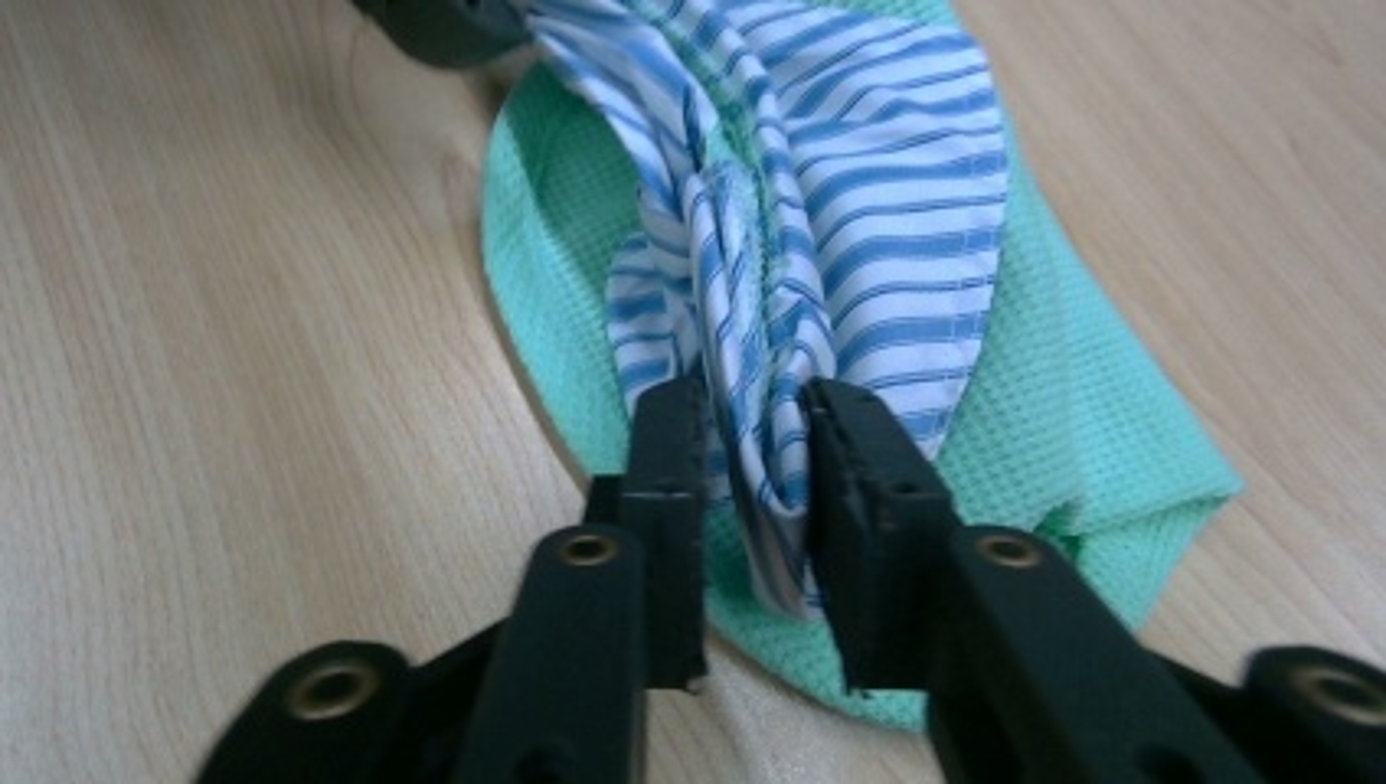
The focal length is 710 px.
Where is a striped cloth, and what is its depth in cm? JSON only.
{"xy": [805, 119], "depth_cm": 13.8}
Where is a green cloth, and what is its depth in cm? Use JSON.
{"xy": [1080, 458], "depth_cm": 14.0}
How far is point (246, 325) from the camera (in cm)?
13.2
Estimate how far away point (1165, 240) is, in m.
0.19
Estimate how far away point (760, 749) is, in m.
0.12
